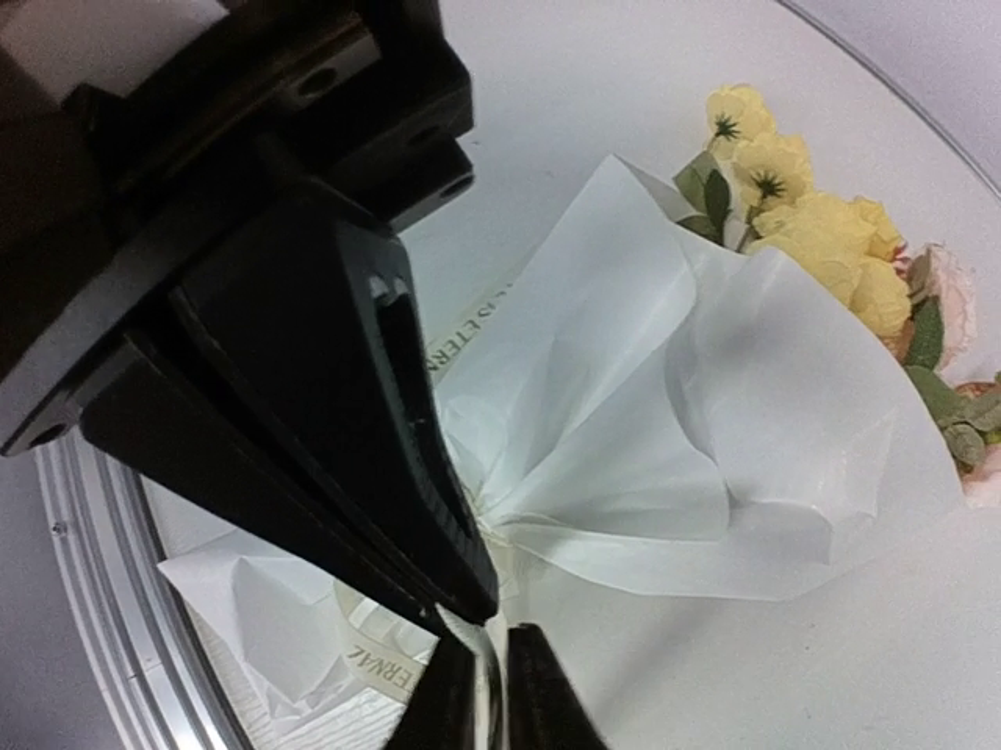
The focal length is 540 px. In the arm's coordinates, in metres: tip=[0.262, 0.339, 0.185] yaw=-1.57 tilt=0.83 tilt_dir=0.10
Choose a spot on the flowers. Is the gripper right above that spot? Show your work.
Flowers: at (812, 235)
Spot straight below the gripper: (530, 599)
Gap right in the image ≈ 0.141 m
Gap up in the image ≈ 0.153 m
Image right, in the arm's axes = (cos(yaw), sin(yaw)) = (cos(-1.57), sin(-1.57)) = (0.001, -1.000)
Image up, in the arm's axes = (-sin(yaw), cos(yaw)) = (1.000, 0.001)
Move = gap right × image right + gap up × image up = 0.141 × (0.001, -1.000) + 0.153 × (1.000, 0.001) = (0.153, -0.141) m
Target = tip + move = (0.262, 0.339) + (0.153, -0.141) = (0.415, 0.198) m
Length of the move = √(0.153² + (-0.141)²) = 0.208 m
Lined up (within 0.02 m)? 0.208 ≥ 0.02, so no
